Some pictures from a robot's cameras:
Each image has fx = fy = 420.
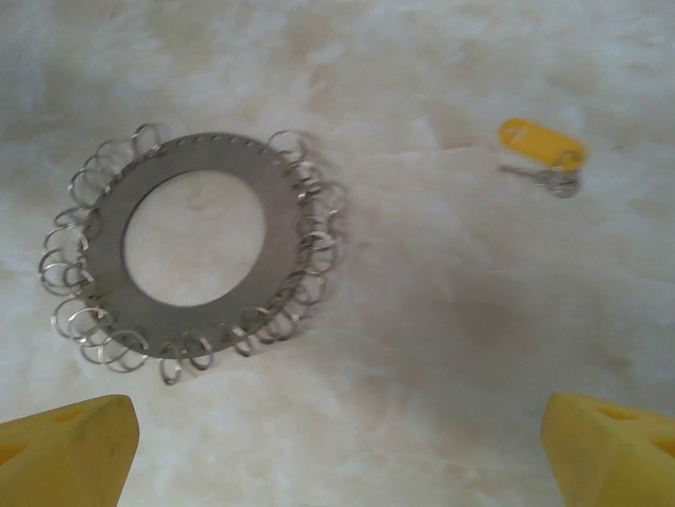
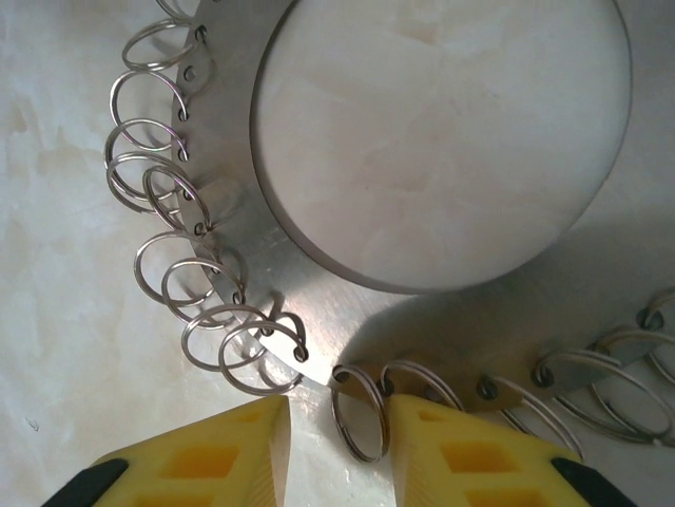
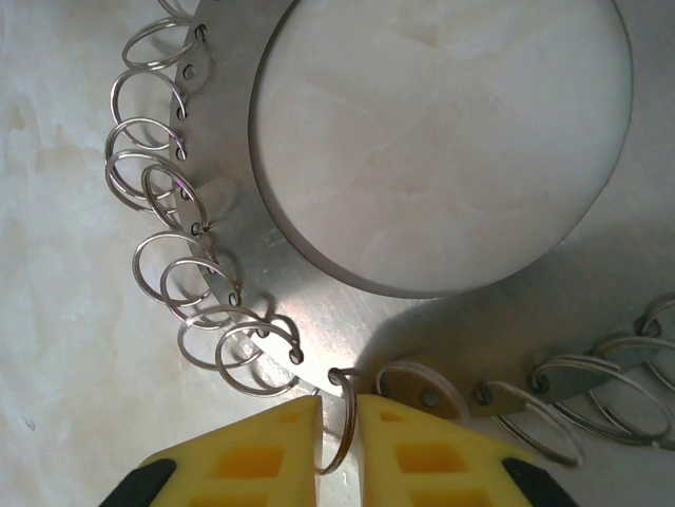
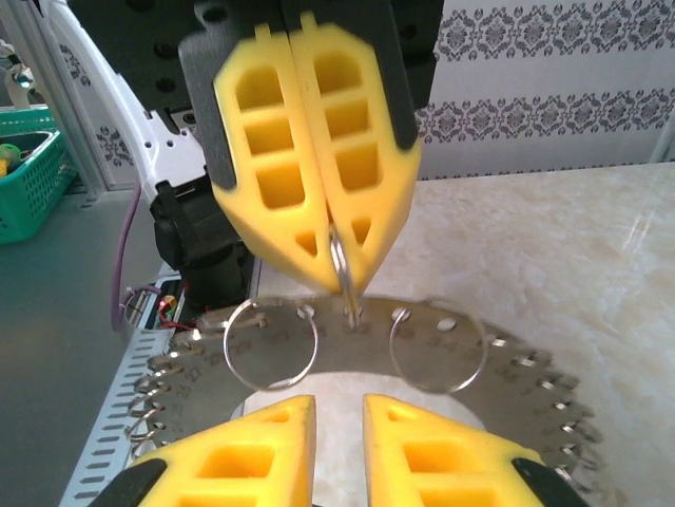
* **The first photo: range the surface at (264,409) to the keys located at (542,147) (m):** 0.206
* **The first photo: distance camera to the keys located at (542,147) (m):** 0.233
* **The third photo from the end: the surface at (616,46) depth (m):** 0.083
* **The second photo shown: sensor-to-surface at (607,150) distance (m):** 0.084
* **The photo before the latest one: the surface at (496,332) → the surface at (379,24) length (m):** 0.078
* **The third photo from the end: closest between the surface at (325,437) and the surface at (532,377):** surface at (532,377)
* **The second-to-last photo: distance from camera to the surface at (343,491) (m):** 0.105
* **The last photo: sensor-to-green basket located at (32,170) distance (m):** 0.574
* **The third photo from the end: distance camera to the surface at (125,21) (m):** 0.130
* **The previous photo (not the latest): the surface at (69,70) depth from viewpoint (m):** 0.139
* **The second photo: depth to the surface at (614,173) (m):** 0.084
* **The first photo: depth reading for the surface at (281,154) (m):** 0.252
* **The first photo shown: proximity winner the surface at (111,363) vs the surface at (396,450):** surface at (396,450)
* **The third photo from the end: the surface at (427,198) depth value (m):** 0.097
